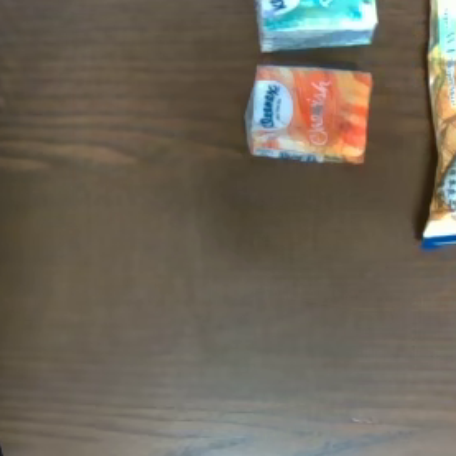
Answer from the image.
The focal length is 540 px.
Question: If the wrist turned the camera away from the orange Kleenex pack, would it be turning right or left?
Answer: left

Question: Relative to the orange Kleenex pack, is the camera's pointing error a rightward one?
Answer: no

